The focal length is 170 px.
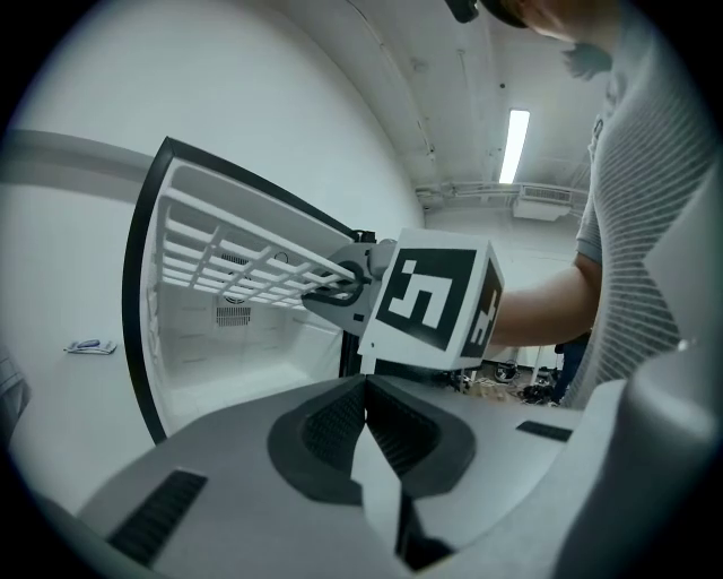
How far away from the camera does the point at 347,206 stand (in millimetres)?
1326

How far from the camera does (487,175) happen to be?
7.125 feet

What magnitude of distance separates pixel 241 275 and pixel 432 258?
158mm

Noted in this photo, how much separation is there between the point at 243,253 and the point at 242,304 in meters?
0.363

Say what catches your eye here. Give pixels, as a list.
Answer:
- shelf [244, 262]

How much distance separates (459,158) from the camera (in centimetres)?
201.1

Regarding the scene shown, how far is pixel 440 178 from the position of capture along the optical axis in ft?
8.090

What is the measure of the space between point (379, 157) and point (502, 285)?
7.122ft

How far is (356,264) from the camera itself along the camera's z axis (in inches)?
6.64

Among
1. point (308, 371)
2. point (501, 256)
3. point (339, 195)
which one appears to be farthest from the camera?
point (501, 256)

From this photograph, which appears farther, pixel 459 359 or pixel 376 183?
pixel 376 183

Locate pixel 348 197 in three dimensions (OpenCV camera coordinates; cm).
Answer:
(-10.3, -78.0, 131.8)

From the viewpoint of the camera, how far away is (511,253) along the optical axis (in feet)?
8.535

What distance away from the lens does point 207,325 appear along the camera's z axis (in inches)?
12.52

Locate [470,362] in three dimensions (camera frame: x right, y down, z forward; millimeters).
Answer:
(63, 41, 84)

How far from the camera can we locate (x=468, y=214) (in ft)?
9.909

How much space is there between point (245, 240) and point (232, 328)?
8.95 inches

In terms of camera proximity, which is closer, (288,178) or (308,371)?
(308,371)
